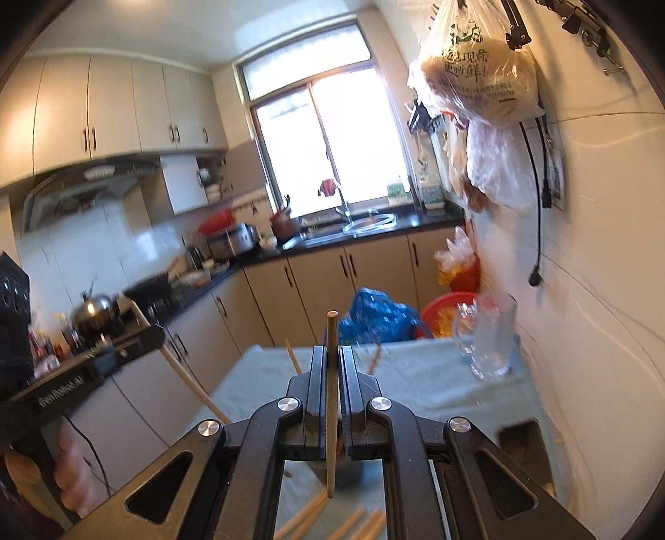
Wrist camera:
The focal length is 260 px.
- i need the depth for the spot at (371, 222)
Use m.
- approximately 1.66 metres
- Depth to the spot at (158, 420), please. Use m.
- approximately 0.87 metres
- I want the one farther from the camera, the spot at (474, 376) or the spot at (336, 81).
- the spot at (336, 81)
